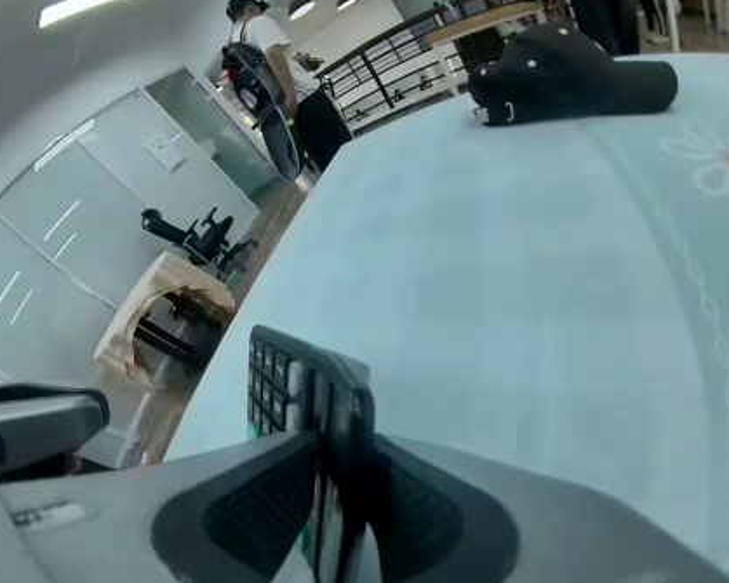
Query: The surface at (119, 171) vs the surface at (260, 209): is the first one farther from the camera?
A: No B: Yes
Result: A
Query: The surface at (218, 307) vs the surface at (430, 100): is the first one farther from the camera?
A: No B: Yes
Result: A
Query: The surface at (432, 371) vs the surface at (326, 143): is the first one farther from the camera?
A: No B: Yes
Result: A
